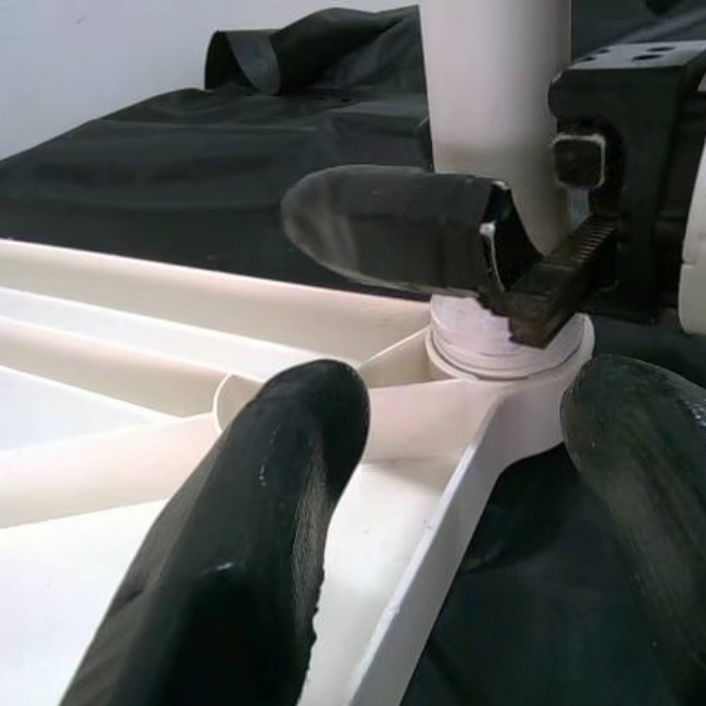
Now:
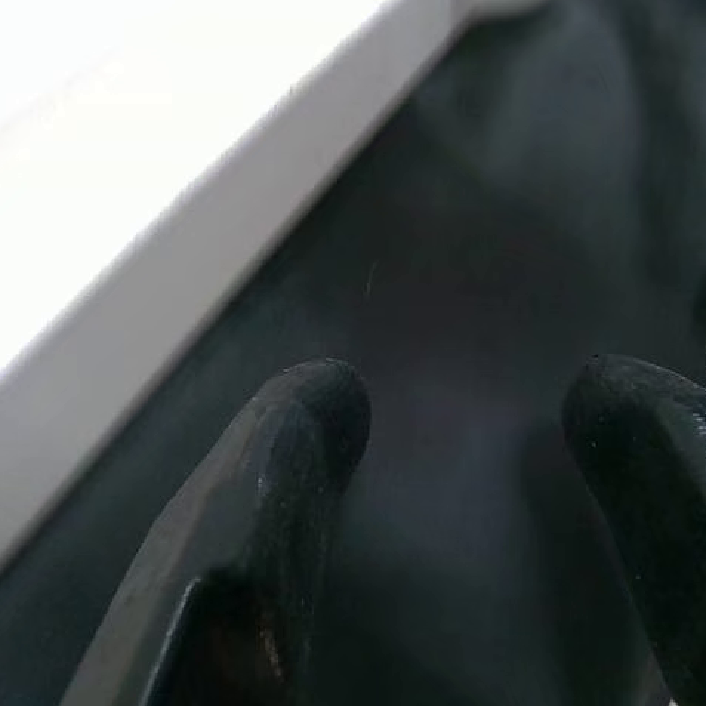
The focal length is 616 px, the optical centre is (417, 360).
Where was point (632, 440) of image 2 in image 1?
on the gripper
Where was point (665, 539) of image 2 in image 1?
on the gripper
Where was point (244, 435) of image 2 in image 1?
on the gripper
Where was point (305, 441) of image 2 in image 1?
on the gripper
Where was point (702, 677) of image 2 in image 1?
on the gripper
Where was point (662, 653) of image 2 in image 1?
on the gripper
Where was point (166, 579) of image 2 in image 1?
on the gripper
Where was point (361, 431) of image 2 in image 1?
on the gripper
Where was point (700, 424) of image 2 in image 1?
on the gripper
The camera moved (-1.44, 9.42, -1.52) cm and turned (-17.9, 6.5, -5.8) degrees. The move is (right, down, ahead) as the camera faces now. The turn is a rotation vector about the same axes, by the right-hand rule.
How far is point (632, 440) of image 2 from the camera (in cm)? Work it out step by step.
In image 1: it moves with the camera, so can't triangulate
Depth by eye ≈ 7.9 cm
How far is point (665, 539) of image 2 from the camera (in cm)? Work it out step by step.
In image 1: it moves with the camera, so can't triangulate
Depth by eye ≈ 7.0 cm
